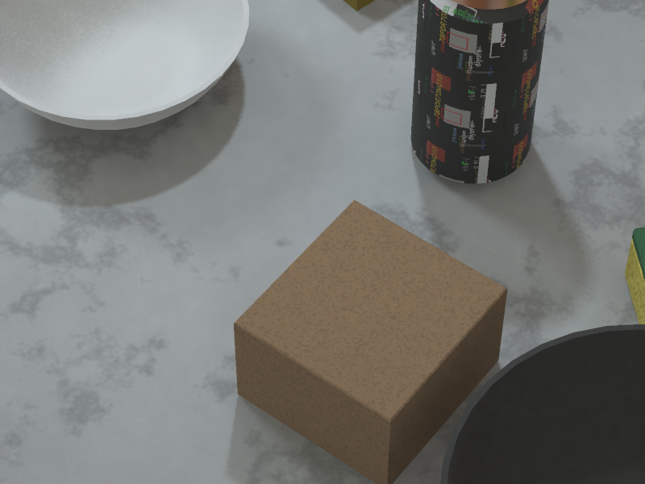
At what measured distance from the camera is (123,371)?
0.96 m

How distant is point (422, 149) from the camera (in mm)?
1031

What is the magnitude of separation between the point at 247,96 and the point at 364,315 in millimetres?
212

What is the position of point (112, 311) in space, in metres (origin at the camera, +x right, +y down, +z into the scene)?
(-0.106, 0.035, 0.986)

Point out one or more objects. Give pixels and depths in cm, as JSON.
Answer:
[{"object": "bowl", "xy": [116, 56], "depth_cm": 109.1}]

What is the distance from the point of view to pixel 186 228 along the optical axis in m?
1.02

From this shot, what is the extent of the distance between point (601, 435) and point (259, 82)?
0.29 meters

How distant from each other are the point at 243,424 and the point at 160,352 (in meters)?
0.06

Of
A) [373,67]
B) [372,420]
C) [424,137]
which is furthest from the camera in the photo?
[373,67]

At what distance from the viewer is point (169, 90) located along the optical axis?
1.07m

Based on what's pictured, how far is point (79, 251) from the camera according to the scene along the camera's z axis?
39.77 inches

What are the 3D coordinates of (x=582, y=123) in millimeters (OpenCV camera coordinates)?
(142, -64, 1066)

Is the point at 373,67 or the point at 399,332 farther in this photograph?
the point at 373,67

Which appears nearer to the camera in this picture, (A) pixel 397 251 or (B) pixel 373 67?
(A) pixel 397 251

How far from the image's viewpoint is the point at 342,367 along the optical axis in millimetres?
892

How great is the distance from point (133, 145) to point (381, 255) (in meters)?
0.19

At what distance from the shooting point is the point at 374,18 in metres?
1.11

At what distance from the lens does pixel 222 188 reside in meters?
1.04
